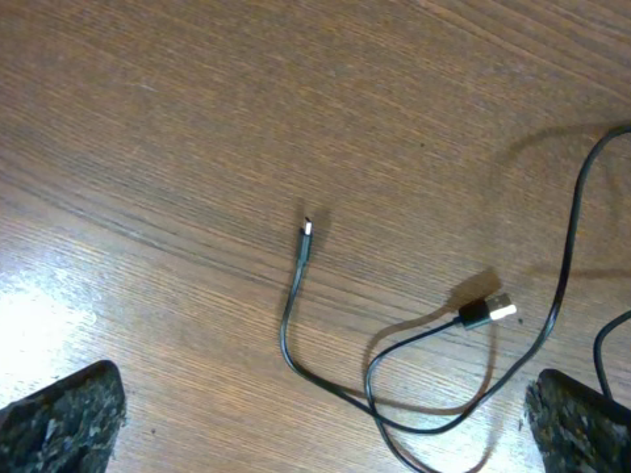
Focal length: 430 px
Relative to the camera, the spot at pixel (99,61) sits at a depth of 223 millimetres.
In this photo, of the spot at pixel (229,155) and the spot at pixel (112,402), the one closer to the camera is the spot at pixel (112,402).
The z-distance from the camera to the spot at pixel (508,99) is 212 millimetres.
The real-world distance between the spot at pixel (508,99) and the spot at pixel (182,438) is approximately 277 millimetres.
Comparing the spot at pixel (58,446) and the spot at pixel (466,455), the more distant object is the spot at pixel (466,455).
